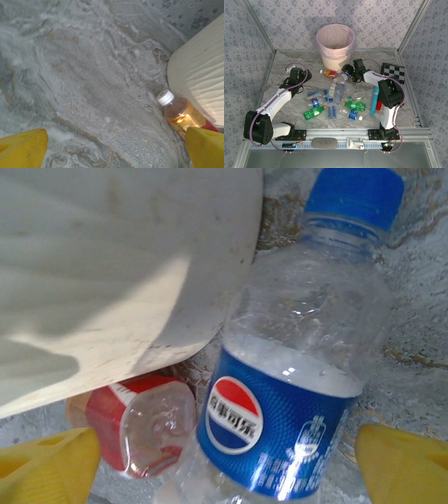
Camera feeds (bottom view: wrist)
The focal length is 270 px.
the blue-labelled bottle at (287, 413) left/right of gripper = Right
